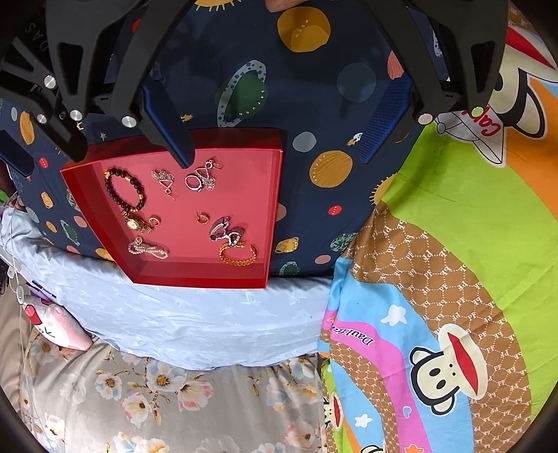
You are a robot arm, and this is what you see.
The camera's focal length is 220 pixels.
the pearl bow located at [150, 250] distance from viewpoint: 29.5 cm
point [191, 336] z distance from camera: 58.7 cm
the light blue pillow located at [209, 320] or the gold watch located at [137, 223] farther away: the light blue pillow
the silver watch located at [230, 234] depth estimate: 28.4 cm
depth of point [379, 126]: 8.4 cm
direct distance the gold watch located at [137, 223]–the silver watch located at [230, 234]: 13.4 cm
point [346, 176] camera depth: 24.5 cm
